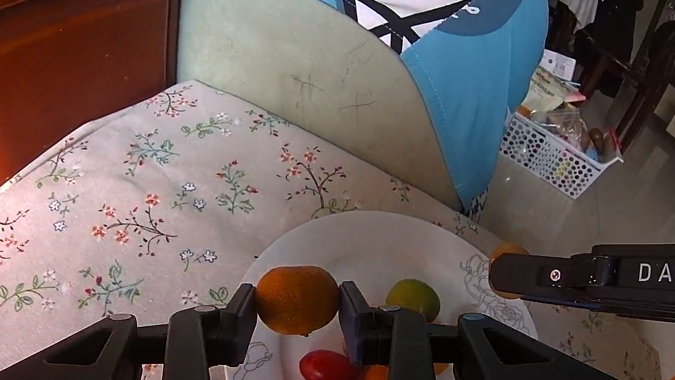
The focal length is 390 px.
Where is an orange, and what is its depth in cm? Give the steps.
Pixel: (298, 300)
Endpoints: (297, 266), (297, 334)
Size in pixels = 334 - 266 = 68 px
Real size ~ 2.5 cm
Distance from the camera = focal length * real size / size in pixels = 390 * 2.5 / 68 = 14.3 cm
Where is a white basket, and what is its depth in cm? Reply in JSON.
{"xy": [531, 146], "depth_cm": 101.3}
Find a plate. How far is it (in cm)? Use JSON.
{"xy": [370, 248], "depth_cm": 25.8}
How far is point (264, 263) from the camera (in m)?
0.229
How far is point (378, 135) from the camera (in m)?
0.314
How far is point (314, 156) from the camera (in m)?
0.319
